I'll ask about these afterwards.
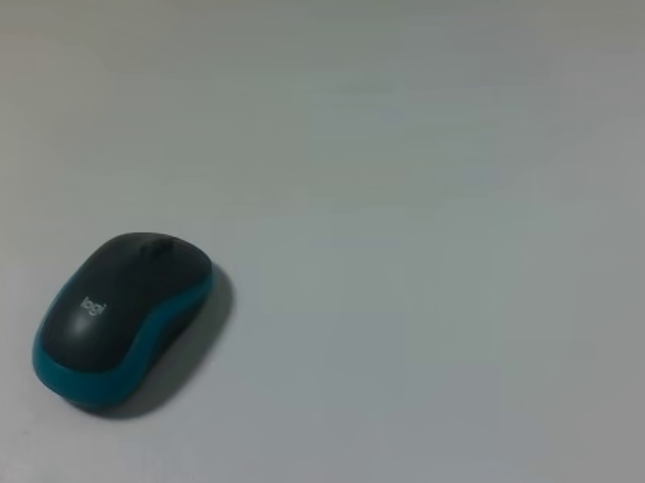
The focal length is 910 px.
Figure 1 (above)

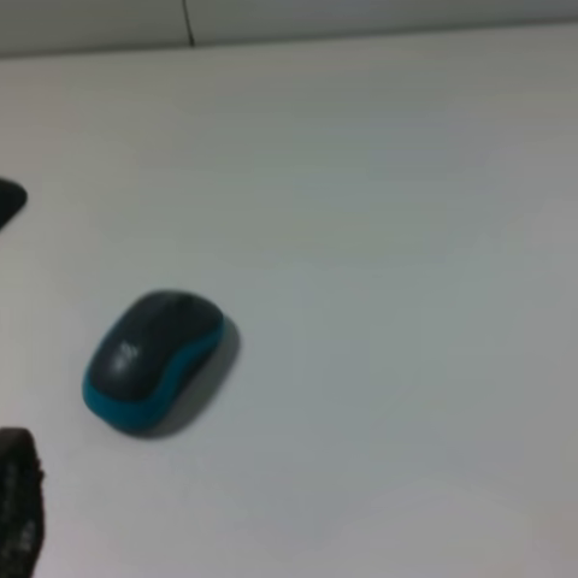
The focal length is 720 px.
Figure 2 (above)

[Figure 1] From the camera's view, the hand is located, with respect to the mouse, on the right.
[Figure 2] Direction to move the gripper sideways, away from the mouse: right.
